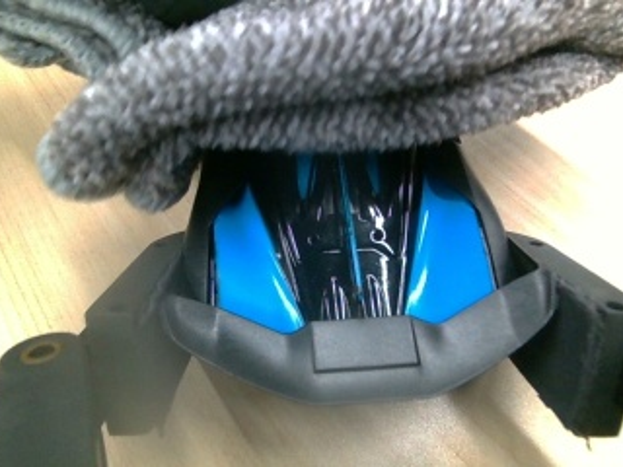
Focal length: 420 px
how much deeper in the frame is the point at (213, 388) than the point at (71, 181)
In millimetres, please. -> 27
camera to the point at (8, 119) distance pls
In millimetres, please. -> 140
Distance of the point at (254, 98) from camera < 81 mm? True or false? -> true
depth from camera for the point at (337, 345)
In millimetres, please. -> 70
